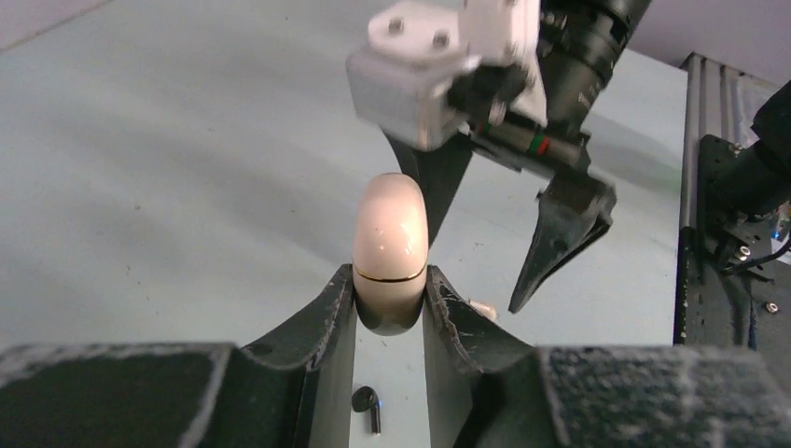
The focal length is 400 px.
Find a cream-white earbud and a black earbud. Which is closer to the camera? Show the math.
Cream-white earbud: pixel (391, 235), depth ~ 11.5 cm
Black earbud: pixel (367, 401), depth ~ 26.9 cm
Comparison: 11.5 < 26.9
Closer to the camera: cream-white earbud
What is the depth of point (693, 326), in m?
0.350
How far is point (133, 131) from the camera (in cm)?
38.0
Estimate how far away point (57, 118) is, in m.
0.374
